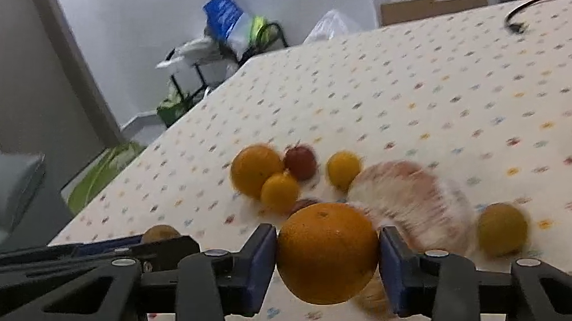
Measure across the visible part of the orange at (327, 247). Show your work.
Actual size ≈ 3.2 cm
Edge pixels: (327, 203), (327, 304)
Size in the image = 304 - 203 = 101 px
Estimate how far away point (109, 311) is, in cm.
6.5
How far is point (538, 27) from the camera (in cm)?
40.7
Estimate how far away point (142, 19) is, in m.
2.26
